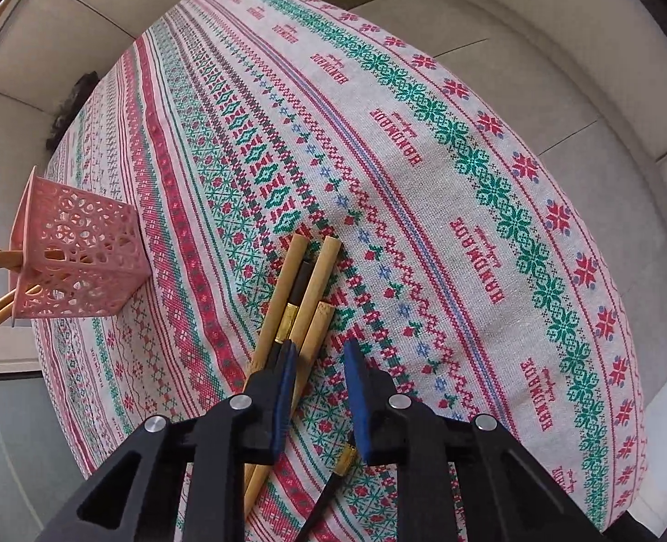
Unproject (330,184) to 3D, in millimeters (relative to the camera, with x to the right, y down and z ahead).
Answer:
(-1, -42, 133)

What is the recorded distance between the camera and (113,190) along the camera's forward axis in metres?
0.201

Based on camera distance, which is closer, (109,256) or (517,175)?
(517,175)

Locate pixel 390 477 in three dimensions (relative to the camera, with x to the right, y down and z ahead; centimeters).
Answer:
(3.0, 10.1, 11.1)

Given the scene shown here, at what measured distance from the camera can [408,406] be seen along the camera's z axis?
76 millimetres

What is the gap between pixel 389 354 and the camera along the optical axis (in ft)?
0.393

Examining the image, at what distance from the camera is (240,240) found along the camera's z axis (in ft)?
0.489

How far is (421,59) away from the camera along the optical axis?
128 millimetres

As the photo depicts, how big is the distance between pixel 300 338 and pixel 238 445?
0.223 feet

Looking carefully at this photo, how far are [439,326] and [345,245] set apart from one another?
0.056 metres

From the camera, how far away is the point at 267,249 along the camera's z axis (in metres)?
0.139

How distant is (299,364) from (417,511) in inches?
3.65

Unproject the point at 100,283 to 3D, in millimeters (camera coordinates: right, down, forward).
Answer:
(-151, 7, 138)

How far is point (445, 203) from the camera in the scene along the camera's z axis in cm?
11.9

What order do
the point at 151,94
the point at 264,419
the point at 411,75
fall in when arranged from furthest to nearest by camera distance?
the point at 151,94, the point at 411,75, the point at 264,419

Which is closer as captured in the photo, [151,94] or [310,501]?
[310,501]

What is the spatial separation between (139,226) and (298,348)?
164 millimetres

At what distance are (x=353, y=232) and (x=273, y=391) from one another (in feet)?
0.257

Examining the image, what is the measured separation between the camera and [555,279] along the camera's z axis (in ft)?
0.325

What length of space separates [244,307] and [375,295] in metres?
0.068

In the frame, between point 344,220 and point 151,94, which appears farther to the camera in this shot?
point 151,94

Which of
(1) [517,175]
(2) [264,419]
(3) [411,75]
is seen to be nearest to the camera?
(2) [264,419]

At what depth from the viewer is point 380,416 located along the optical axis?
0.246ft
